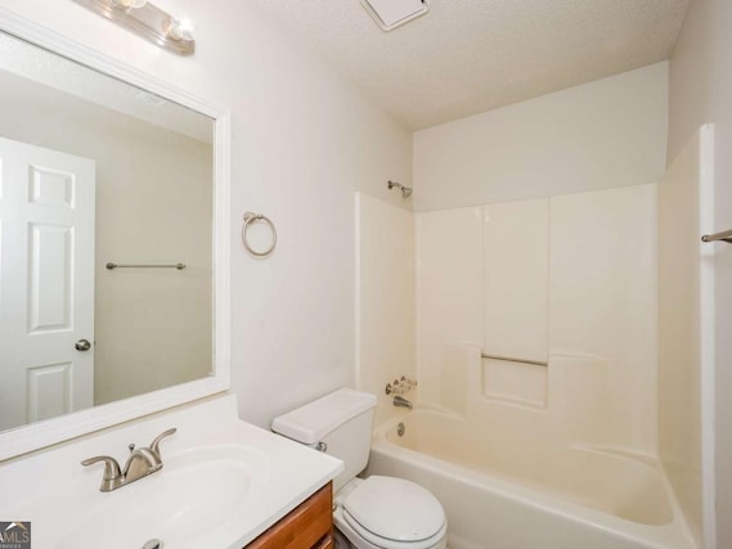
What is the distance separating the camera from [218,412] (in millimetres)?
1149

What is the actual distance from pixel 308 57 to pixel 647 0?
1.44 m

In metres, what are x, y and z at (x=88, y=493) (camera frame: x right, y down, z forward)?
(-0.70, 0.55, 0.80)

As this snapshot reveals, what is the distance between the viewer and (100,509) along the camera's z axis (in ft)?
2.49

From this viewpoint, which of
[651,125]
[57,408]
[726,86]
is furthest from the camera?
[651,125]

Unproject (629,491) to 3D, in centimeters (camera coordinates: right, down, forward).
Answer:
(137, 113, 170)

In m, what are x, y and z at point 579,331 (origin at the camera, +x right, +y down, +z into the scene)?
(1.26, 0.33, 1.94)

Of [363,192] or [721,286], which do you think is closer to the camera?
[721,286]

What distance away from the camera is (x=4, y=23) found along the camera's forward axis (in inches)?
29.7

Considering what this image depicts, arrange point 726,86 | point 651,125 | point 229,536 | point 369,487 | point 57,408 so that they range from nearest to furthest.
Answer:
point 229,536, point 57,408, point 726,86, point 369,487, point 651,125

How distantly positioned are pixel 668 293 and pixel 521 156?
1113mm

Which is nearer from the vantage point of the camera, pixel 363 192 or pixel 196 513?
pixel 196 513

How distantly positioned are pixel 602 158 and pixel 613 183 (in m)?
0.16

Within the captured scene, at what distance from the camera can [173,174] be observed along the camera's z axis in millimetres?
1131

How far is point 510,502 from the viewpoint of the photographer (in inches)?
54.3

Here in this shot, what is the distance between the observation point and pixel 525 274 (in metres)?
2.10

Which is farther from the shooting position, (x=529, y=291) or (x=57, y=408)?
(x=529, y=291)

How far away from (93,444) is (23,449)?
5.4 inches

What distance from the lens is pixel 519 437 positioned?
207 cm

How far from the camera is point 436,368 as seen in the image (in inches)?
93.7

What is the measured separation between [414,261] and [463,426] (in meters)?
1.21

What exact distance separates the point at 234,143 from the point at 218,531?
120 centimetres

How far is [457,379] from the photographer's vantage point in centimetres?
229
